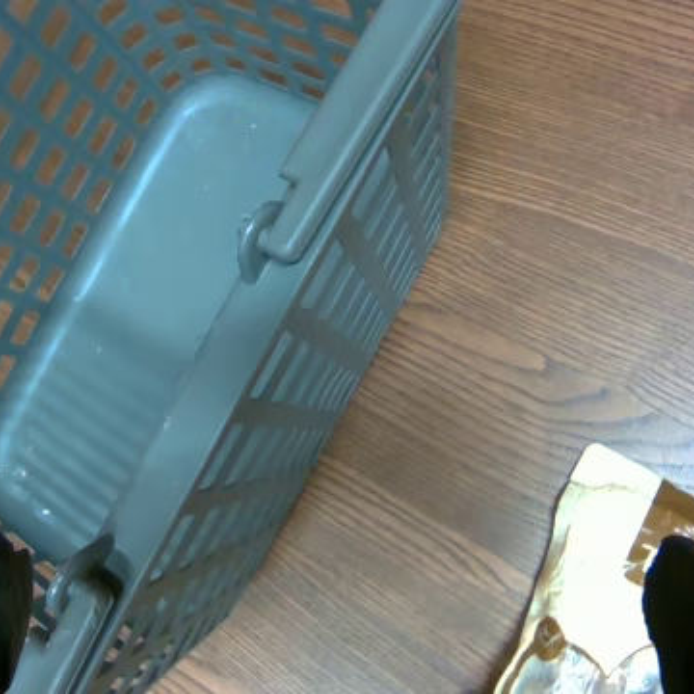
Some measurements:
remaining fingertip advance to the gray plastic basket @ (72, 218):
364 mm
